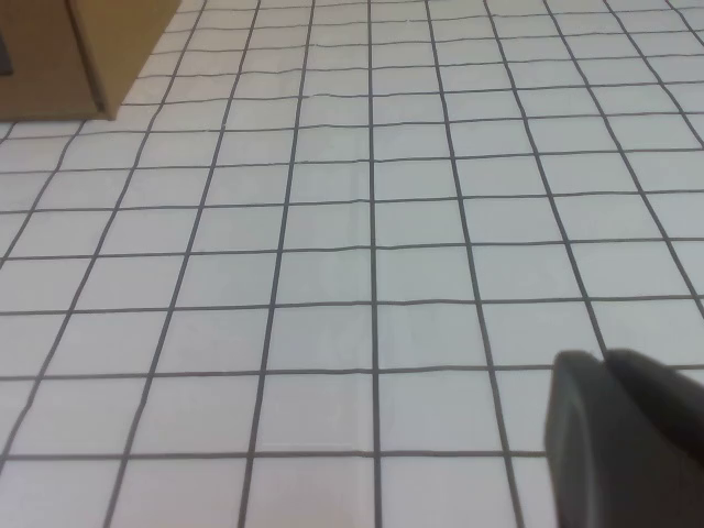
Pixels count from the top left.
How much extra depth does pixel (x=255, y=124) have over pixel (x=141, y=220)?
[a] 7 cm
[b] 4 cm
Answer: a
Pixel (x=699, y=139) is how far from the camera?
[a] 147 cm
[b] 39 cm
[c] 75 cm
[d] 285 cm
Answer: b
Distance from pixel (x=303, y=431) to pixel (x=699, y=139)?
[a] 121 cm
[b] 29 cm
[c] 14 cm
[d] 59 cm
Answer: b
What distance separates pixel (x=251, y=272) from the camera?
[a] 101 cm
[b] 19 cm
[c] 58 cm
[d] 33 cm
Answer: d
i need the depth for pixel (x=303, y=431)
[a] 97 cm
[b] 50 cm
[c] 26 cm
[d] 14 cm
Answer: c
